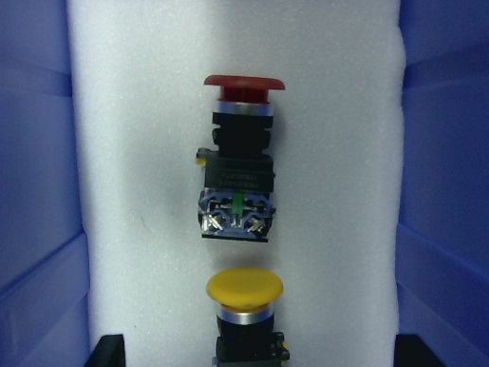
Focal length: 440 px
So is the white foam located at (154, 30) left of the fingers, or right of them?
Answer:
Left.
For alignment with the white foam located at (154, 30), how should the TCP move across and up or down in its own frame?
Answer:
Left 51 mm, up 128 mm.
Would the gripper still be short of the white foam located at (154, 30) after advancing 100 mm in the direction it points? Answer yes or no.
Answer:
No.
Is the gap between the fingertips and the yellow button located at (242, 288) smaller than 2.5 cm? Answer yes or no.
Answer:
No.
